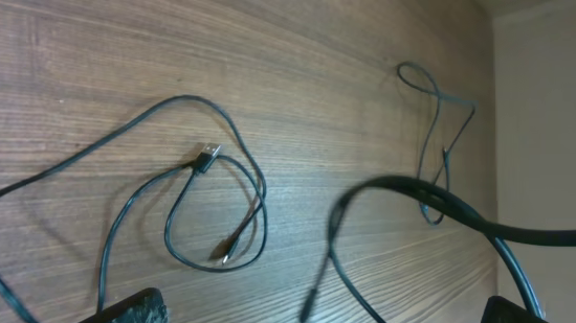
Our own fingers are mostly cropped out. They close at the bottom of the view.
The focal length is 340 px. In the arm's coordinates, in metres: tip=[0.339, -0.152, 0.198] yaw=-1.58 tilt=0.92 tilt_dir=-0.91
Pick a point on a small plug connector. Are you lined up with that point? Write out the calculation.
Small plug connector: pixel (207, 156)
Where the gripper would land if it went straight down: (114, 245)
Error right in the picture: about 0.068 m
Error up in the picture: about 0.074 m
Picture right, in the arm's axes = (cos(yaw), sin(yaw)) = (cos(-1.58), sin(-1.58)) = (-0.009, -1.000)
Picture up, in the arm's axes = (-sin(yaw), cos(yaw)) = (1.000, -0.009)
Move = error right * picture right + error up * picture up = 0.068 * (-0.009, -1.000) + 0.074 * (1.000, -0.009) = (0.073, -0.069) m
Target = tip + move = (0.339, -0.152) + (0.073, -0.069) = (0.412, -0.221) m
Distance to move = sqrt(0.073^2 + (-0.069)^2) = 0.100 m
Lined up (within 0.02 m)? 0.100 >= 0.02, so no
